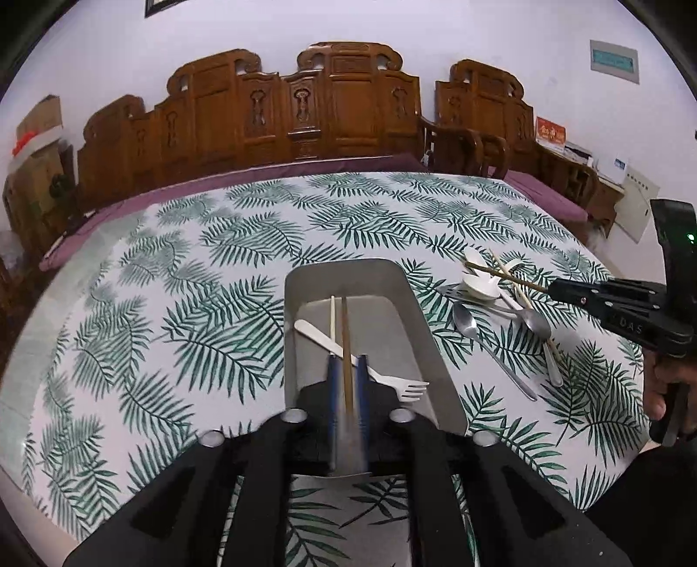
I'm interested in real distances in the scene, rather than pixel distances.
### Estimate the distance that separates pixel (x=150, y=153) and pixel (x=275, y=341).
Approximately 1.485 metres.

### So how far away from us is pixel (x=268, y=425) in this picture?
Approximately 0.074 metres.

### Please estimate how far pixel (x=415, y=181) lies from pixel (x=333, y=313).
Approximately 0.504 metres.

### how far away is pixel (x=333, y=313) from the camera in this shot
Approximately 0.298 metres.

